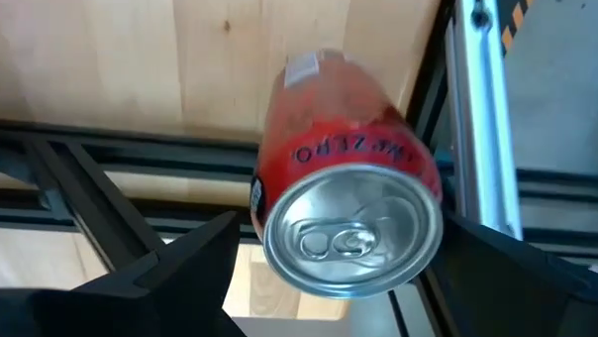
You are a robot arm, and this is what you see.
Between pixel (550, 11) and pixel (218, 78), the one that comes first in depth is pixel (218, 78).
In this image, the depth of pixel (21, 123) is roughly 21 cm.
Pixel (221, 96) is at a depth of 20 cm.
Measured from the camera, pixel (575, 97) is 86 cm away.
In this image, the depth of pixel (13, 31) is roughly 18 cm.
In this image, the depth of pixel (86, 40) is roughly 18 cm.
